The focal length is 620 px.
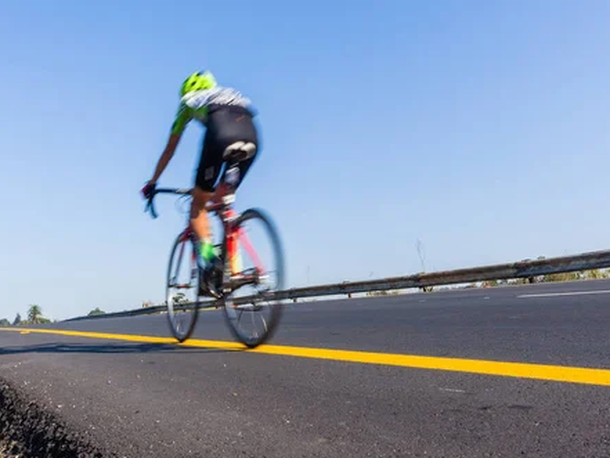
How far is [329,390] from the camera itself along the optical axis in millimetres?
3024

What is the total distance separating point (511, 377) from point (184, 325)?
395 cm

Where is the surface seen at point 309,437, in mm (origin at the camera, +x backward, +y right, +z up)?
(-2292, 15, -760)

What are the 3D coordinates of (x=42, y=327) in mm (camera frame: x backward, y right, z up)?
(-14051, -5870, -2189)

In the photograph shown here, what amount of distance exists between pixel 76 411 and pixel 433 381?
5.69 feet

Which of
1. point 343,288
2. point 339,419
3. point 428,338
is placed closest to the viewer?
point 339,419

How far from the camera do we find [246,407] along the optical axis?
2.90 meters

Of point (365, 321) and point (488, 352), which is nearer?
point (488, 352)

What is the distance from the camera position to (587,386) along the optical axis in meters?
2.54

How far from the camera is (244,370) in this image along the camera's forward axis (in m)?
3.94

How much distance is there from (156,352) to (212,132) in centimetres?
206

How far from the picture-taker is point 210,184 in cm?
484

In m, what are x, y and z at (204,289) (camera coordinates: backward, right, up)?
(-5.18, -0.84, -0.50)

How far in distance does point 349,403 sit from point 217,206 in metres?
2.67

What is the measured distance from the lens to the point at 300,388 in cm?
319

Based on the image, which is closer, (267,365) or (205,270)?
(267,365)

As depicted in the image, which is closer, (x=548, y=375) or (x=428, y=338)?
(x=548, y=375)

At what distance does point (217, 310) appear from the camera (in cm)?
1288

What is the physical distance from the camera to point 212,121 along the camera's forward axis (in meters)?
4.46

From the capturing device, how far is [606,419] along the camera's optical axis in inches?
82.4

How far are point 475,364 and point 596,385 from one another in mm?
790

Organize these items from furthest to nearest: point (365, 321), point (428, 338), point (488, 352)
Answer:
point (365, 321) > point (428, 338) > point (488, 352)

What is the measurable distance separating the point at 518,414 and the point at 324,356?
6.56 feet
